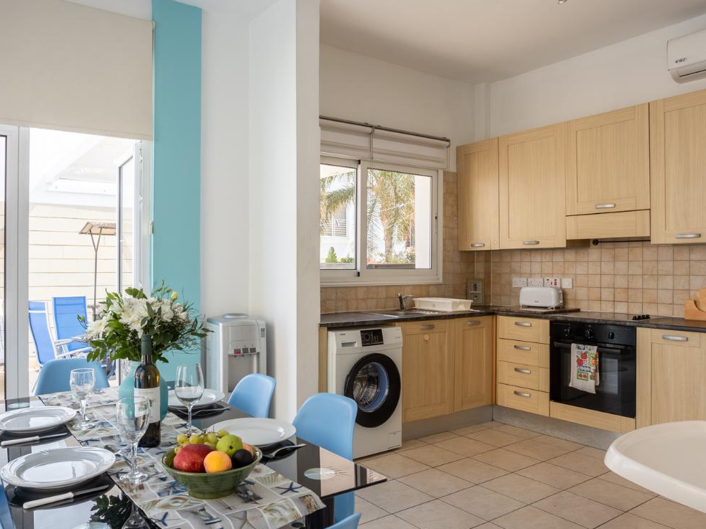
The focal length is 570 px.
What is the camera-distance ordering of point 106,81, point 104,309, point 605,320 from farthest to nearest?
point 605,320, point 106,81, point 104,309

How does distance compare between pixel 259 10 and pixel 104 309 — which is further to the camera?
pixel 259 10

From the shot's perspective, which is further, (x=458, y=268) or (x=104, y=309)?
(x=458, y=268)

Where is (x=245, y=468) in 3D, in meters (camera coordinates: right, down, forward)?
(-0.26, 0.49, 1.34)

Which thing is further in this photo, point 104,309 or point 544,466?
point 544,466

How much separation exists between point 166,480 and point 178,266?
2350 mm

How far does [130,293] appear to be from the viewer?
1.79m

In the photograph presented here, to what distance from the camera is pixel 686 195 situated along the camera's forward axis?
13.0 feet

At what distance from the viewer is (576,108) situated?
487 centimetres

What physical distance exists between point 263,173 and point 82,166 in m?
1.20

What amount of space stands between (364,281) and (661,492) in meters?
3.63

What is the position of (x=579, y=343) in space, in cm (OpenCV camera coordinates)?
(160, 57, 418)

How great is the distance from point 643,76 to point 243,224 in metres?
3.16

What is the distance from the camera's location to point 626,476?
1.18 m

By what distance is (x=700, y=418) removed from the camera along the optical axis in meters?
3.56

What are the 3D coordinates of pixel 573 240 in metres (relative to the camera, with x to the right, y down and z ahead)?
(1.70, -0.18, 4.59)

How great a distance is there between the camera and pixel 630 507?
10.5 feet

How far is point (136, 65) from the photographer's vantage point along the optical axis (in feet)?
11.5

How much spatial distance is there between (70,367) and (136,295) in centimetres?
125

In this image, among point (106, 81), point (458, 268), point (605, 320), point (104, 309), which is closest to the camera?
point (104, 309)

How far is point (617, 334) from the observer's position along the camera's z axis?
3997 millimetres

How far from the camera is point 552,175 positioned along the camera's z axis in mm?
4657

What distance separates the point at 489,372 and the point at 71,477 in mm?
3872
